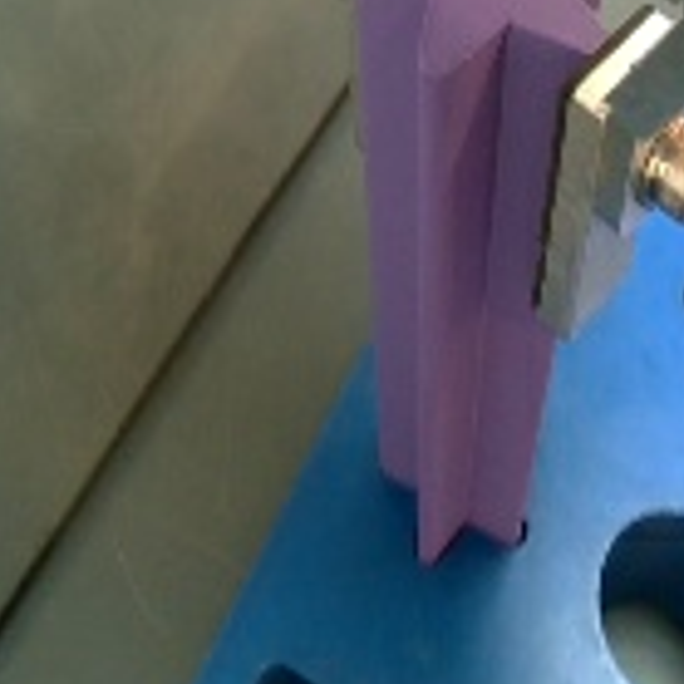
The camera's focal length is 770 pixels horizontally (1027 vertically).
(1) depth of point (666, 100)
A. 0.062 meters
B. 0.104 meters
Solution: B. 0.104 meters
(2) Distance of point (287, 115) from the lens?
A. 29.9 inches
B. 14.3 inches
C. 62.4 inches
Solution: B. 14.3 inches
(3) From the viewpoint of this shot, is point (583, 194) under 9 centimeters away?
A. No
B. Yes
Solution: A. No
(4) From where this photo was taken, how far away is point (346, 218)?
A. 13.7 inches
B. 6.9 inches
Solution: A. 13.7 inches
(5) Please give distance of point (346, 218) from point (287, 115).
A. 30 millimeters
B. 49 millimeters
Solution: B. 49 millimeters
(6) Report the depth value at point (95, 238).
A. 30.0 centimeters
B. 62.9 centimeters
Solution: A. 30.0 centimeters
